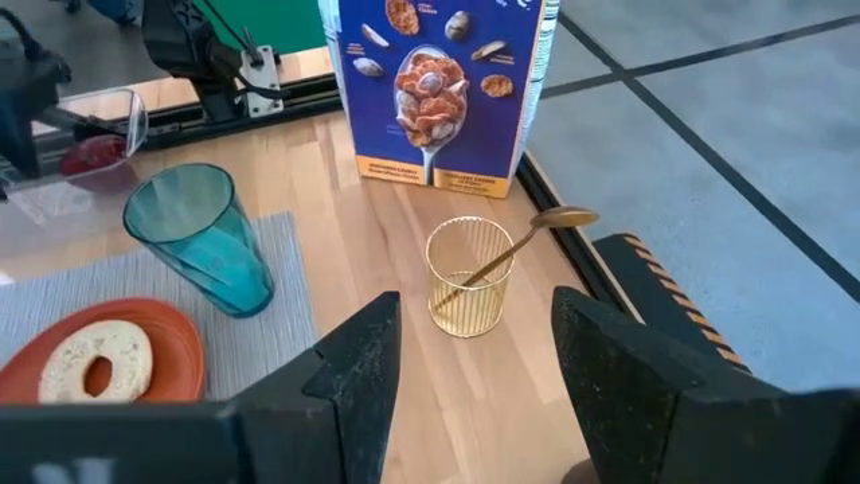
[request] Would you mind estimating how wide the cup @ (183, 214) is, in cm?
[reply] 8
[request] Roughly how long would you say the cup @ (183, 214) is, in cm?
[reply] 15
[request] Is it the bagel @ (114, 340) or the gold spoon @ (562, 217) that's farther from the camera?
[reply] bagel
